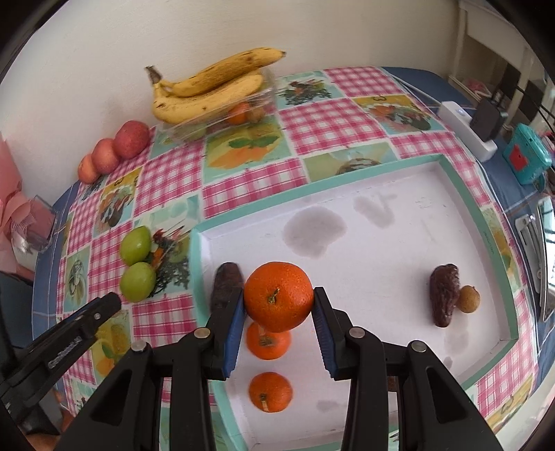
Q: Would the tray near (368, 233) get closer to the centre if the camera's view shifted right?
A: Yes
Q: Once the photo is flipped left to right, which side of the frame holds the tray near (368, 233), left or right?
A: Left
